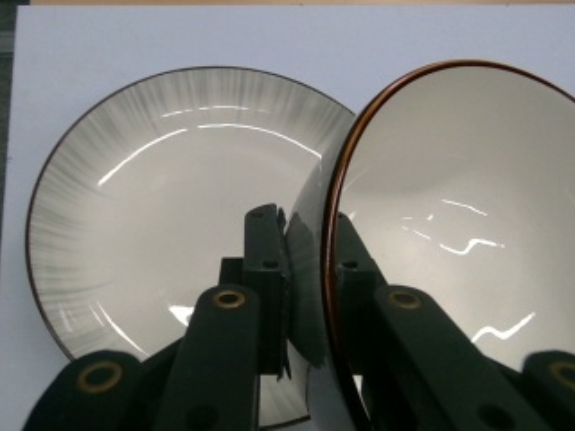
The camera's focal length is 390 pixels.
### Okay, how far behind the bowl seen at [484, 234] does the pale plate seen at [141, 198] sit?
approximately 2.6in

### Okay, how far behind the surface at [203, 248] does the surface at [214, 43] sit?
approximately 2.8in

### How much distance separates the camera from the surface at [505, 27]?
approximately 13.7in

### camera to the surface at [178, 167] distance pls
approximately 8.1in

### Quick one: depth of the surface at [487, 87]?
approximately 3.8in

